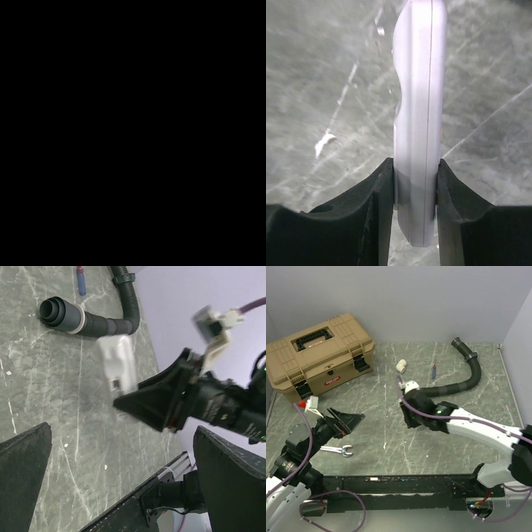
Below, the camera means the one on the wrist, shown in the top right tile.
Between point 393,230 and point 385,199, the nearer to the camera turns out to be point 385,199.
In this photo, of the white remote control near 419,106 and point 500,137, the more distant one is point 500,137.
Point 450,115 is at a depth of 0.249 m.
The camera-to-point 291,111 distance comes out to 0.275 m.
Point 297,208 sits 0.294 m from the camera.
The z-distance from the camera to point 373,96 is 0.258 m.
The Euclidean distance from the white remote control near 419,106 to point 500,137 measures 0.175 m.
